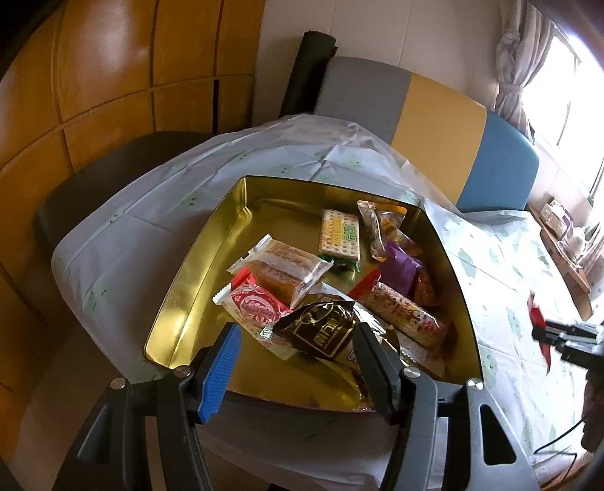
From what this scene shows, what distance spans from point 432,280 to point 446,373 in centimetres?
12.1

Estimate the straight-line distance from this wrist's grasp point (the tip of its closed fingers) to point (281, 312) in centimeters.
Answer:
8.0

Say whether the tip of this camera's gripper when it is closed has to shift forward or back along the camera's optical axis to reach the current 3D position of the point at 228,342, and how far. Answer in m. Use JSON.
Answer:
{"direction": "back", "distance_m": 0.039}

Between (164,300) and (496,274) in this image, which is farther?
(496,274)

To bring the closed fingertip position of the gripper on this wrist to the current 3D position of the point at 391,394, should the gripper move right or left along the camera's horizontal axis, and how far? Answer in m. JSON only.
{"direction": "right", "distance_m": 0.032}

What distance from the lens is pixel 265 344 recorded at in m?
0.20

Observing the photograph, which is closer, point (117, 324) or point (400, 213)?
point (117, 324)

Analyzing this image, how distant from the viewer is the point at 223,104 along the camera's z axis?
985 millimetres

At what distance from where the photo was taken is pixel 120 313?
19.8 centimetres

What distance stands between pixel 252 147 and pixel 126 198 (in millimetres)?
319

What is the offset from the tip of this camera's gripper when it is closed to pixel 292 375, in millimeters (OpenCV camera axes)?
(-4, 62, 56)

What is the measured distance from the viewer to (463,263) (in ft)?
1.09

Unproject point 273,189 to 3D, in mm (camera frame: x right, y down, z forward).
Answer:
(-35, -109, 328)

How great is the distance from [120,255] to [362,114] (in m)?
1.01

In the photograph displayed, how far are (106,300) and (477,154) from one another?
4.038ft

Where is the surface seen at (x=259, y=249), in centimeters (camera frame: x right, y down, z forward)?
(-4.2, -1.6, 26.4)

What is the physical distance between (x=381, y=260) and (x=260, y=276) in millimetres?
147

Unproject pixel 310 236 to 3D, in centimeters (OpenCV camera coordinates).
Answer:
(1.9, -3.7, 31.0)

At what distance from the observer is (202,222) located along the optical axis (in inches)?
12.28

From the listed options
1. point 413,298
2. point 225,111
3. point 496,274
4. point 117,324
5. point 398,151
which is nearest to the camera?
point 117,324

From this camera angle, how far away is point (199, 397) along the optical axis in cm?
6.1

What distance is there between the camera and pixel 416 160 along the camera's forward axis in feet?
2.76

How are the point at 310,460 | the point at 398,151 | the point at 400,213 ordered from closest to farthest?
1. the point at 310,460
2. the point at 400,213
3. the point at 398,151

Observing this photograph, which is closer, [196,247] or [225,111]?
[196,247]

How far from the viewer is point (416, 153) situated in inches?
32.43

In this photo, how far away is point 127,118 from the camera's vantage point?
0.54 m

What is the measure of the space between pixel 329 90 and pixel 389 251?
0.96 m
